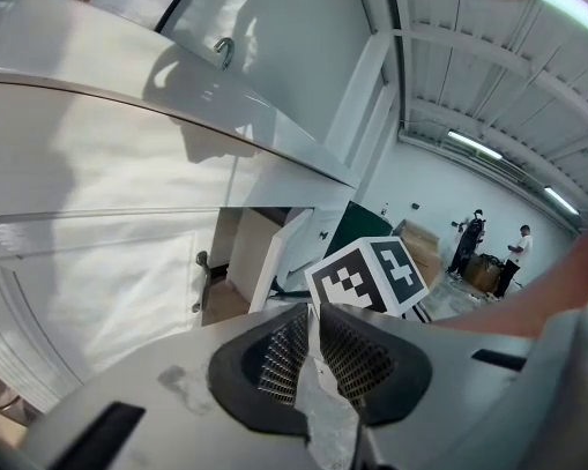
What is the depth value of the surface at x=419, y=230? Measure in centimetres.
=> It's roughly 199.1 centimetres from the lens.
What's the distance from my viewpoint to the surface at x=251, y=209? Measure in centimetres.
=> Looks like 56.0 centimetres.
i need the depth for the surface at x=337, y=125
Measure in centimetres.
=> Looks like 140.3 centimetres.
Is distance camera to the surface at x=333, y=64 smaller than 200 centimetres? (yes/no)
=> yes
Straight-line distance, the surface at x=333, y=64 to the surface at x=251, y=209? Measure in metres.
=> Roughly 1.333 metres.
